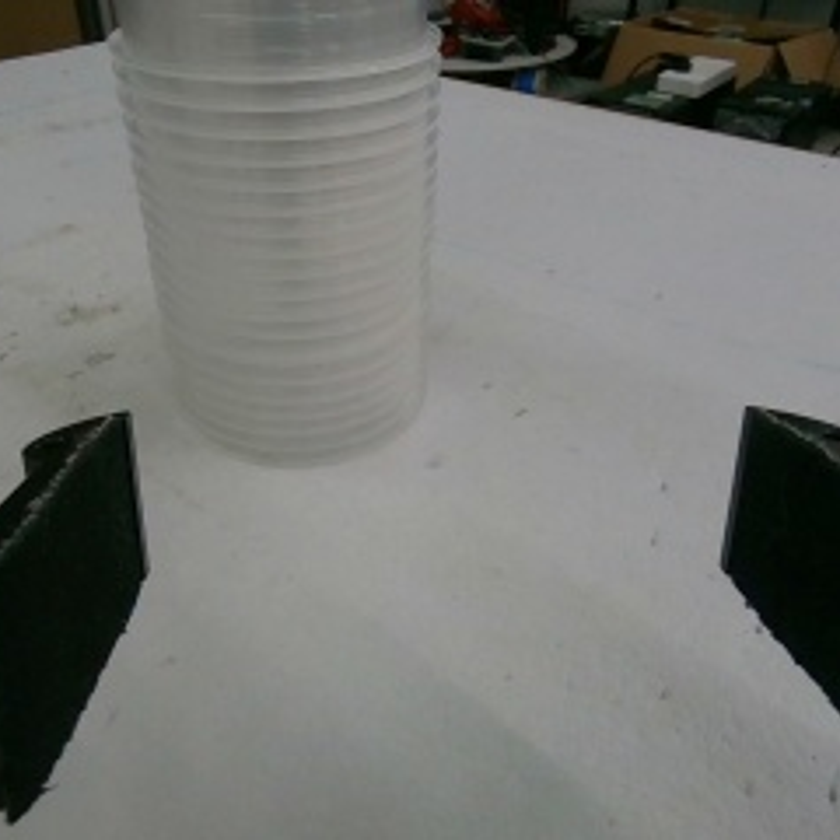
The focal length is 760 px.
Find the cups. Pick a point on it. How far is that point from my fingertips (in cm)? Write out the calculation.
Where the fingertips would meet: at (412, 463), depth ≈ 11.2 cm
Cups: at (288, 225), depth ≈ 15.4 cm
Forward = object depth - fingertip depth = 15.4 - 11.2 = 4.2 cm
Right of the fingertips ≈ -2.2 cm
Down from the fingertips ≈ -4.6 cm
Straight-line distance = sqrt(forward^2 + right^2 + down^2) = sqrt(4.2^2 + (-2.2)^2 + (-4.6)^2) = 6.6 cm
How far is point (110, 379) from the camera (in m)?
0.222
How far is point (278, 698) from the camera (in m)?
0.141
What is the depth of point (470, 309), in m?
0.253
